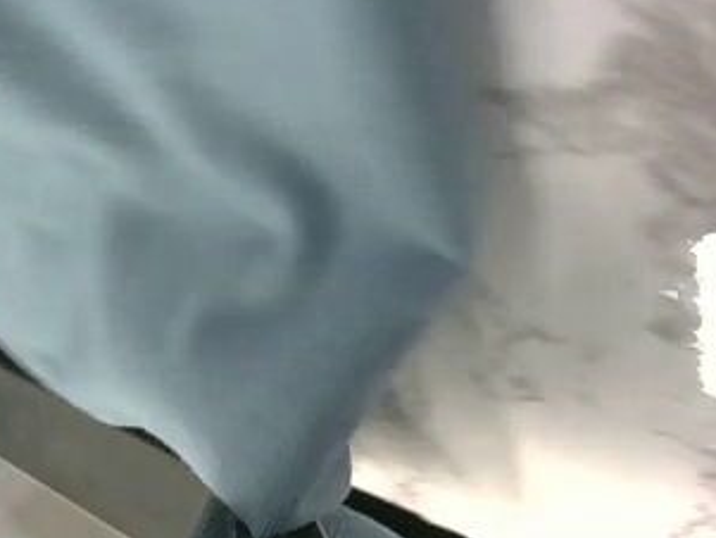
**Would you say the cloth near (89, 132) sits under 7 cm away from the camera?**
No.

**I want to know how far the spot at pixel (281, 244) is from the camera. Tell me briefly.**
Somewhere near 13.2 cm.

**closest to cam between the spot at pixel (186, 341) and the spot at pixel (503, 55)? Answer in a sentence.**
The spot at pixel (503, 55) is closer to the camera.

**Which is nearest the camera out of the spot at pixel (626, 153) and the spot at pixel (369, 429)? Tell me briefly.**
The spot at pixel (626, 153), it seems.

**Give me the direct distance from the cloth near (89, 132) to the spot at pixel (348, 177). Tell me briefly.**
4.5 cm or so.

